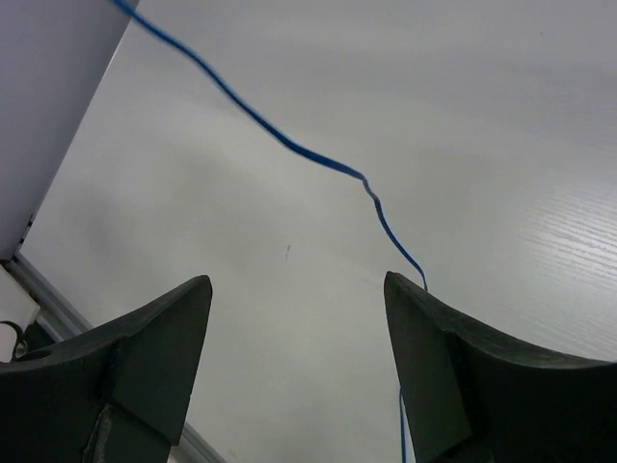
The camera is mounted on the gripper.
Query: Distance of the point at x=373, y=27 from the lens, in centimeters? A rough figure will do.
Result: Depth: 36 cm.
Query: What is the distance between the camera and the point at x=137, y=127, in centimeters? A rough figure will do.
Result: It's about 50 cm away.
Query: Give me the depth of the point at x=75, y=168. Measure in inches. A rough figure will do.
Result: About 21 in from the camera.
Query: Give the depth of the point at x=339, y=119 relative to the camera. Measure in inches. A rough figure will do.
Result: I'd estimate 14 in.
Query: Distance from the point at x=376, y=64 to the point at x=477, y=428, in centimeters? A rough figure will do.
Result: Roughly 34 cm in a straight line.
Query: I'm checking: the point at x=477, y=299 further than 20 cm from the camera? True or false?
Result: true
